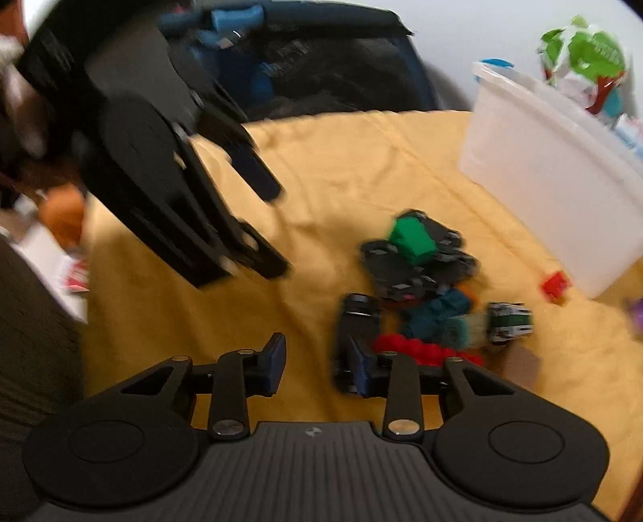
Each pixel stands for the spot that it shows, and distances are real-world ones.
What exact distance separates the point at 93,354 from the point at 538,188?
424mm

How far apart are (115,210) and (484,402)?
0.425ft

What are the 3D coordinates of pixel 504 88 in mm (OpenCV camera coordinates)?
(182, -178, 212)

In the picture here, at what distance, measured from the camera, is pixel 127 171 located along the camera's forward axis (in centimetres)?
8.1

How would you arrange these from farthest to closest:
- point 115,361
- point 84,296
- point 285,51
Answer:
point 285,51, point 84,296, point 115,361

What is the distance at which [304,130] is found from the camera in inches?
13.68

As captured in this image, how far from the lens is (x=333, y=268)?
223 mm

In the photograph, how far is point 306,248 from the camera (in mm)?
232

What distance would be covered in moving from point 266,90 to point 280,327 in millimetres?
808

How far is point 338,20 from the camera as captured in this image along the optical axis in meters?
0.410

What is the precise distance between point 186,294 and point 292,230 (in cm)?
9.9

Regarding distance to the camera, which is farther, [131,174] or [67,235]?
[67,235]

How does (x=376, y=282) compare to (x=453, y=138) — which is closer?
(x=376, y=282)

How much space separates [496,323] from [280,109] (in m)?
0.730

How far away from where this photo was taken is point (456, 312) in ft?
0.630

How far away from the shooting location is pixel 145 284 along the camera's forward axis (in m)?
0.197

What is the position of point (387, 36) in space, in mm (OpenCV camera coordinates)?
(155, -537, 520)

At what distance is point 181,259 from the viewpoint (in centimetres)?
11.2

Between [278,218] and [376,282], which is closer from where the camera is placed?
[376,282]

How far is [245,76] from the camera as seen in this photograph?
40.5cm

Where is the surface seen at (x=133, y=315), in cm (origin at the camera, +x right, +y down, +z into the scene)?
(-13.2, 3.2, 18.2)

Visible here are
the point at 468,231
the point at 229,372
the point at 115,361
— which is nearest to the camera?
the point at 229,372

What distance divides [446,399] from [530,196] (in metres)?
0.288
